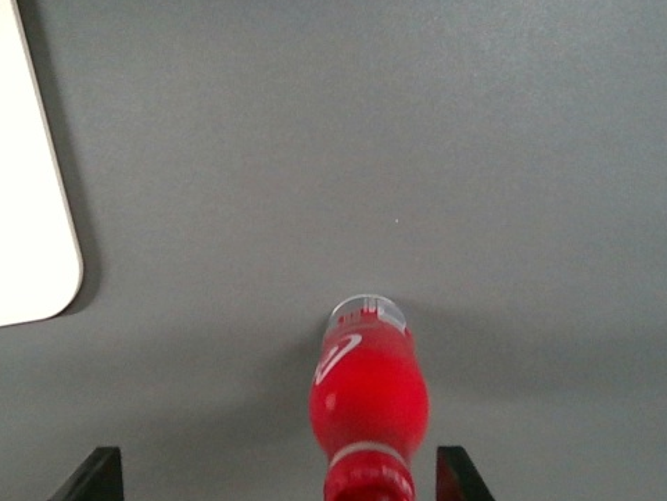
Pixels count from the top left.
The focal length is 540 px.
Farther one, the point at (296, 120) or the bottle seen at (366, 418)?
point at (296, 120)
depth of the point at (400, 479)
Use cm.
14.9
How far is the point at (180, 325) from where the picture was taken? Use cm.
32.7
From where this photo was taken, how far away is the point at (359, 500)? Use cm.
14.7
Could you work out the distance between the point at (180, 325) and the bottle seen at (366, 418)? Use cm.
17.7
Okay, how far behind the point at (327, 429) does the point at (578, 444) sit? Use cm.
13.7
Camera distance of the point at (76, 110)? Use cm.
31.3
How far apart are the point at (296, 120) and the point at (578, 444) in real space, point to point? Use cm.
26.0
